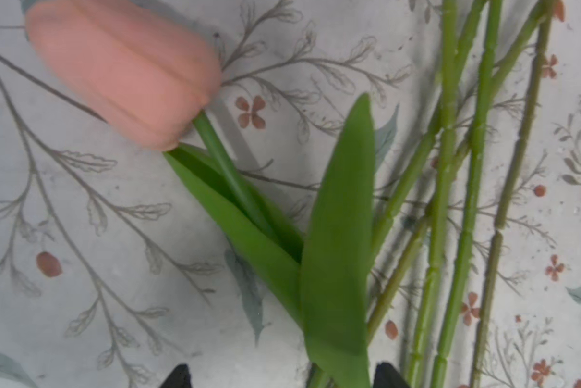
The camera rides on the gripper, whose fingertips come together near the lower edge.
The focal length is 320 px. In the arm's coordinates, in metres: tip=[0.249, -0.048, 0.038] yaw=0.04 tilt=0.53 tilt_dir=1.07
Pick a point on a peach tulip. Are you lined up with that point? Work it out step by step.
Peach tulip: at (124, 64)
Going straight down, the gripper lands at: (257, 342)
Gap right in the picture ≈ -0.040 m
Gap up in the picture ≈ 0.082 m
Picture right, in the arm's axes = (cos(yaw), sin(yaw)) = (cos(0.04), sin(0.04)) = (0.999, 0.040)
Picture up, in the arm's axes = (-sin(yaw), cos(yaw)) = (-0.040, 0.999)
Move = gap right · picture right + gap up · picture up = -0.040 · (0.999, 0.040) + 0.082 · (-0.040, 0.999) = (-0.043, 0.080) m
Target = tip + move = (0.249, -0.048) + (-0.043, 0.080) = (0.206, 0.032) m
Length of the move = √((-0.043)² + 0.080²) = 0.091 m
Lined up (within 0.02 m)? 0.091 ≥ 0.02, so no
